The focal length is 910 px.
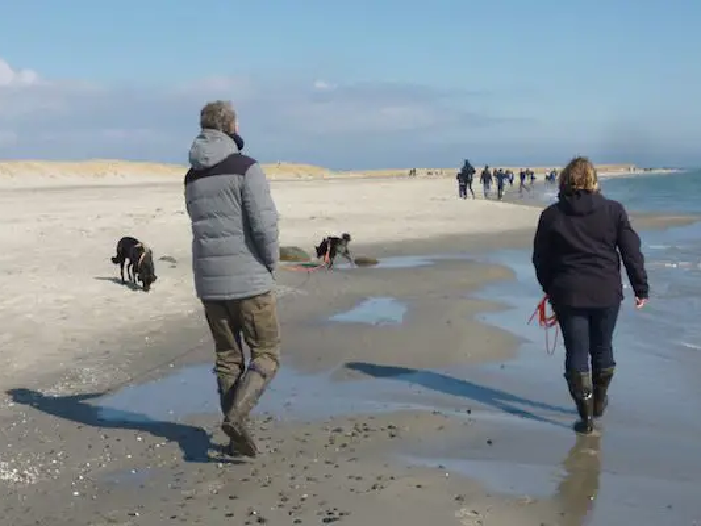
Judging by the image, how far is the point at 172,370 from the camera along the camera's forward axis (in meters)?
7.46

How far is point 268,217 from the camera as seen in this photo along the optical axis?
473 centimetres

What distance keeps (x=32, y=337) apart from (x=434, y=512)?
212 inches

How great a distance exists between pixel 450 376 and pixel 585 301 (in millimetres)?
2101

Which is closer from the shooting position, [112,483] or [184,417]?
[112,483]

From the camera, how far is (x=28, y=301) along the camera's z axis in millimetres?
10198

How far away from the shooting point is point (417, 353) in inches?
322

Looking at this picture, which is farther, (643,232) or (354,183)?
(354,183)

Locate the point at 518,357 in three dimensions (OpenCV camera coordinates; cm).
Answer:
(150, 84, 809)

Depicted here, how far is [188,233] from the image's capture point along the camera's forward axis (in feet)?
66.4

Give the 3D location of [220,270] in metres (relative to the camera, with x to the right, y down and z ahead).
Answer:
(-0.69, 0.04, 4.80)

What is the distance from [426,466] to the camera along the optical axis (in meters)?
4.93

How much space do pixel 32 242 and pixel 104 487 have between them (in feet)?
43.9

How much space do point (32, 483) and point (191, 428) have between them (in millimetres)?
1201

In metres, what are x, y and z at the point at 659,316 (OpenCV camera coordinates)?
(3.59, 0.62, 10.57)

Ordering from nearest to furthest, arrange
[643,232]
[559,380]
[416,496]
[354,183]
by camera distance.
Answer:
[416,496] < [559,380] < [643,232] < [354,183]

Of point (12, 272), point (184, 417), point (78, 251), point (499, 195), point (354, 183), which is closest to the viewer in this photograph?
point (184, 417)

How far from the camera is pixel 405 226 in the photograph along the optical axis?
23.7 meters

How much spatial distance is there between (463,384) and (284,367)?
60.0 inches

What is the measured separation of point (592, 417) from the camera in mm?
5719

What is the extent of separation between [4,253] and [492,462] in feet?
40.0

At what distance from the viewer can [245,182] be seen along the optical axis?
4702 millimetres

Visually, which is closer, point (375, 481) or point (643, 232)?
point (375, 481)
